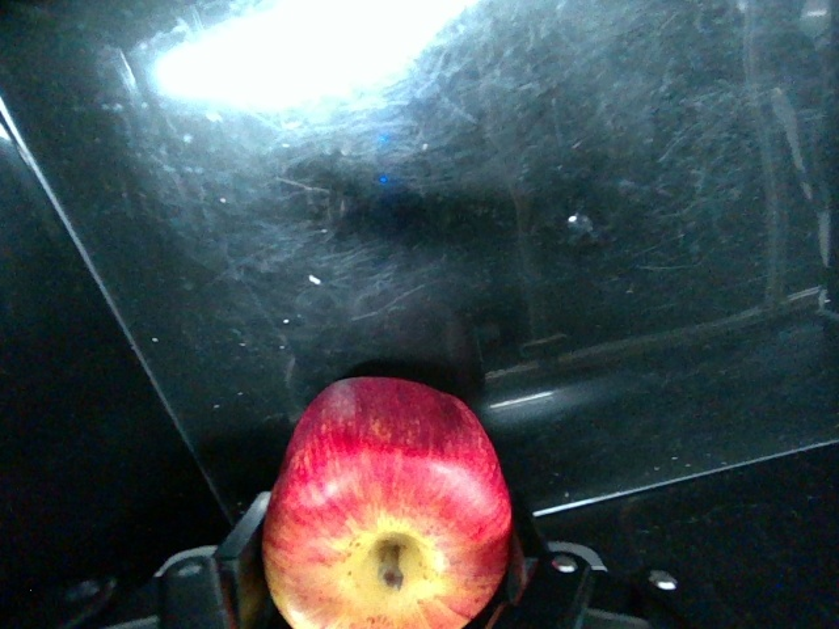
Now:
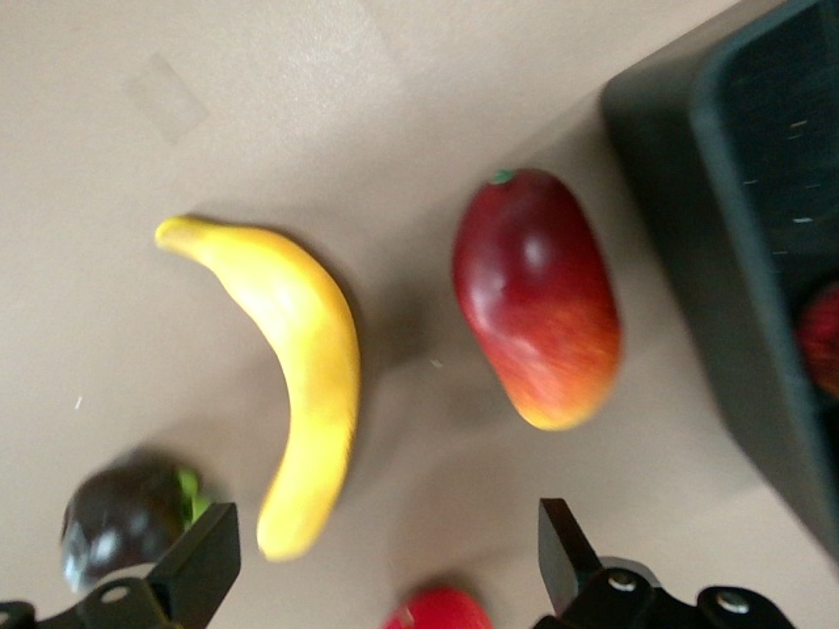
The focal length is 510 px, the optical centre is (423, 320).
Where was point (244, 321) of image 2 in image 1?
out of view
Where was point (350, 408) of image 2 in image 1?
out of view
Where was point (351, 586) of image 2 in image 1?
out of view
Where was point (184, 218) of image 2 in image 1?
out of view
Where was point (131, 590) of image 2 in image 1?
on the gripper
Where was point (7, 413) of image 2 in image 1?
out of view
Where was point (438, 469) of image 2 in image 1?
out of view
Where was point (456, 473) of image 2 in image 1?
out of view
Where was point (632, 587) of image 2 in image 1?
on the gripper
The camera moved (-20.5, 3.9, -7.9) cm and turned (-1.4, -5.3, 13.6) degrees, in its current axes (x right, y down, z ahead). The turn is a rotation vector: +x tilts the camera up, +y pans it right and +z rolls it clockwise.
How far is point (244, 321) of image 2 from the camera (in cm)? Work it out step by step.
In image 1: out of view, so can't triangulate
Estimated depth ≈ 25.2 cm
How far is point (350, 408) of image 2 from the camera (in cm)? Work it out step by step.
In image 1: out of view, so can't triangulate
Estimated depth ≈ 24.0 cm
